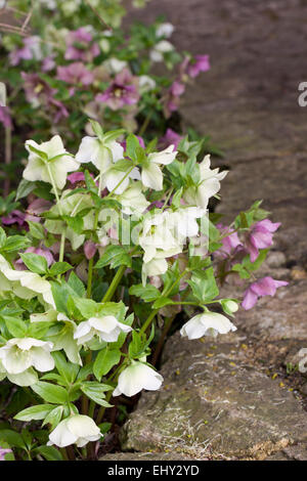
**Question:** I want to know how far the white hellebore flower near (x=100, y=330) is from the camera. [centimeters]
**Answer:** Estimated at 107.3 cm.

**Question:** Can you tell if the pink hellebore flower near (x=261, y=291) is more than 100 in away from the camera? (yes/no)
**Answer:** no

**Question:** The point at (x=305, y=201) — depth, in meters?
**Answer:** I'd estimate 1.727 m.

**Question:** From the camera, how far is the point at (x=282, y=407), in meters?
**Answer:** I'd say 1.256 m.

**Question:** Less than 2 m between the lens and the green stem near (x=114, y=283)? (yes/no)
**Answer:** yes

